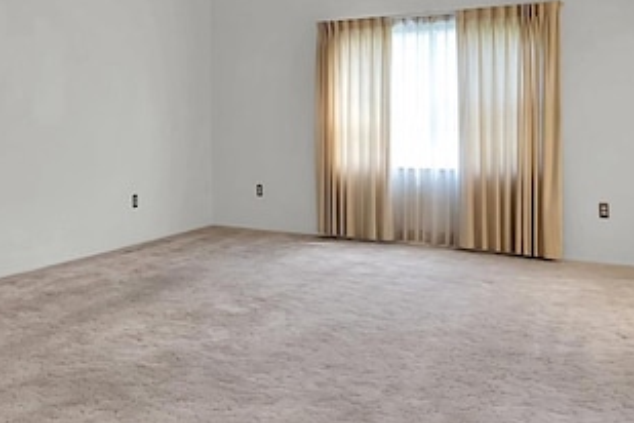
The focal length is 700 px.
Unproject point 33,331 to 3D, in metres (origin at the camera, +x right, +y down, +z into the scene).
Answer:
(-1.55, 0.65, 3.78)

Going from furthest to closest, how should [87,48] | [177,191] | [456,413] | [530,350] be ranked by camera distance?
[177,191] > [87,48] > [530,350] > [456,413]

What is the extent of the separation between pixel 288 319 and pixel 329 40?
329 centimetres

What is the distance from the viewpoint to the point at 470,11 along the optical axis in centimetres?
593

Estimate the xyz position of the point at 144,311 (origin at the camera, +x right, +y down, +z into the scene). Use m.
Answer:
(-1.04, 0.59, 4.21)

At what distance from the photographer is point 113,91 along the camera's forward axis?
5.84 meters

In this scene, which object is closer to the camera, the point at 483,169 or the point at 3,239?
the point at 3,239

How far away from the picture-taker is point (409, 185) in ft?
21.1

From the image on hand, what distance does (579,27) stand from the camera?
5666 mm

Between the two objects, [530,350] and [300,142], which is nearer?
[530,350]

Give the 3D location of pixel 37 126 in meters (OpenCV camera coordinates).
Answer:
(-2.13, -0.65, 5.11)

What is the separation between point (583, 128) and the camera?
5762 mm

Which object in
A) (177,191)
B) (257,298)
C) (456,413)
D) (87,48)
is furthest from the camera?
(177,191)

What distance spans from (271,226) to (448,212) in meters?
1.80

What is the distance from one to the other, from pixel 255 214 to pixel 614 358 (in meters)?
4.16

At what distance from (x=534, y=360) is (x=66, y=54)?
4.00m

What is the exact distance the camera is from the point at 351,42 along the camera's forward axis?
254 inches

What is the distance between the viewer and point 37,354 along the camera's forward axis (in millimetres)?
3437

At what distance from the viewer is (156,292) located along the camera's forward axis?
4643 mm

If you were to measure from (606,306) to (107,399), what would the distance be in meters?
3.07

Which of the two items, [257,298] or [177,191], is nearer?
[257,298]

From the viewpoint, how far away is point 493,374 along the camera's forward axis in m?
3.35

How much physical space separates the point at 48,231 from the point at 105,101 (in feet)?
3.97
